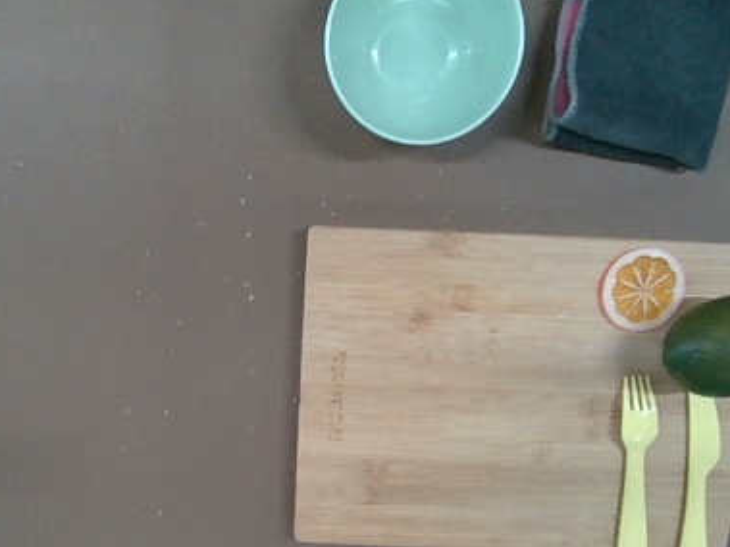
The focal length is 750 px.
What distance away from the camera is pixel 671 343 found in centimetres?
51.9

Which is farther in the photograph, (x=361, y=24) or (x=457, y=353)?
(x=457, y=353)

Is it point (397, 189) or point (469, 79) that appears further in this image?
point (397, 189)

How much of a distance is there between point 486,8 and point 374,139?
10.6cm

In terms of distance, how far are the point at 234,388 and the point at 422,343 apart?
14.2 cm

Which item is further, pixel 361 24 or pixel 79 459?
pixel 79 459

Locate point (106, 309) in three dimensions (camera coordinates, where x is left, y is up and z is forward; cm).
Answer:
(18.8, -2.5, 52.5)

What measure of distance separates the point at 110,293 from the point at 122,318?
20 mm

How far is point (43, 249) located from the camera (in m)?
0.52

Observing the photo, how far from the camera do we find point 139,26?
1.651ft

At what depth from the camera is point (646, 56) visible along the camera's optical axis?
1.695 ft

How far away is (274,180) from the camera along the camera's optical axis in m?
0.53

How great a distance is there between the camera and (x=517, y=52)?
47.2 centimetres

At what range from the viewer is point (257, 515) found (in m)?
0.56

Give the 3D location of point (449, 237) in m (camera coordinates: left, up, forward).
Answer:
(-0.056, 0.023, 0.527)

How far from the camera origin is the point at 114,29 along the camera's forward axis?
0.50 m

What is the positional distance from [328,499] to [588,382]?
0.21m

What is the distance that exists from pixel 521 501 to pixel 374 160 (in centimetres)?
27.3

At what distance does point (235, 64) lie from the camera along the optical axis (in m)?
0.51

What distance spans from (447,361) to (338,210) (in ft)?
0.43

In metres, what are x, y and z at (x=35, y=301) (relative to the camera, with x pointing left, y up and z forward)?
(0.240, -0.020, 0.520)
